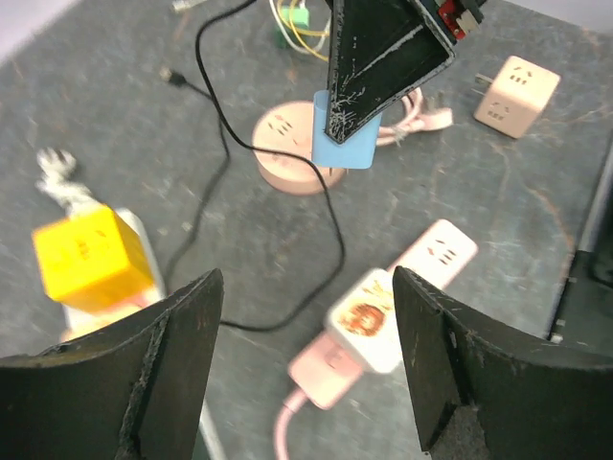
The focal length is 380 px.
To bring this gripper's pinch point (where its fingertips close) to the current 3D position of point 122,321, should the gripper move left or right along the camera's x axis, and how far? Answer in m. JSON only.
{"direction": "left", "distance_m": 0.046}

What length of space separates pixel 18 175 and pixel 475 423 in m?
0.500

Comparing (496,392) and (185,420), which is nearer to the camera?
(496,392)

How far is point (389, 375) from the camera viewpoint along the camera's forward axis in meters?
0.328

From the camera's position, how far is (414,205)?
393 mm

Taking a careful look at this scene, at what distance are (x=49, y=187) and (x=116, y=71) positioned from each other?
0.185 metres

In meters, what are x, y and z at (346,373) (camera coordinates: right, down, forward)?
(0.028, 0.115, 0.303)

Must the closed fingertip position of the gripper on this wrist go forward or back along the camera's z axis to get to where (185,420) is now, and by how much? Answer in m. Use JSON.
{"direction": "back", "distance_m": 0.045}

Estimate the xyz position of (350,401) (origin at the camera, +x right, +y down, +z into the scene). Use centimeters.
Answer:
(3.3, 14.5, 32.0)

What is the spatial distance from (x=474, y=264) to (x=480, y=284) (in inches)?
0.80

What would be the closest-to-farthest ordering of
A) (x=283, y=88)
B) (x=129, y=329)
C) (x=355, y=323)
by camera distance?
(x=129, y=329)
(x=355, y=323)
(x=283, y=88)

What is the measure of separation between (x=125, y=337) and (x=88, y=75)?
507 mm

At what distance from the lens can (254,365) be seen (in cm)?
33.2

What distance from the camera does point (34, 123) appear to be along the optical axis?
440 mm

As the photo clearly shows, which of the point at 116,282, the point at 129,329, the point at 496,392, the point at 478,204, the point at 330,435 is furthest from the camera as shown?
the point at 478,204

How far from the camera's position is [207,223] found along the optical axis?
38.6 centimetres

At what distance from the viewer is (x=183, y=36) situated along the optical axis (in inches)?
19.46

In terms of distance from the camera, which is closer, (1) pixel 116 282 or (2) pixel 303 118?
(1) pixel 116 282

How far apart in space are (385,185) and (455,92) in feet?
0.529

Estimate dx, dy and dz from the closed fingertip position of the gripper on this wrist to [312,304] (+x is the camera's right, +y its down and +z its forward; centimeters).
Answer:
(0.2, 5.0, 20.4)

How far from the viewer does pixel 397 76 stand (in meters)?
0.199

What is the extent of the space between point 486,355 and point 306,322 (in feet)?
0.936

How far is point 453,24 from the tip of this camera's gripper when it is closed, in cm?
14.0

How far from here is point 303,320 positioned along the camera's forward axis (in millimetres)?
347

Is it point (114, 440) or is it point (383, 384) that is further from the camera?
point (383, 384)

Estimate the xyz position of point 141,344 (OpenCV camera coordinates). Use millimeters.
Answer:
(-36, 24, 79)

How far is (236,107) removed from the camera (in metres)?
0.446
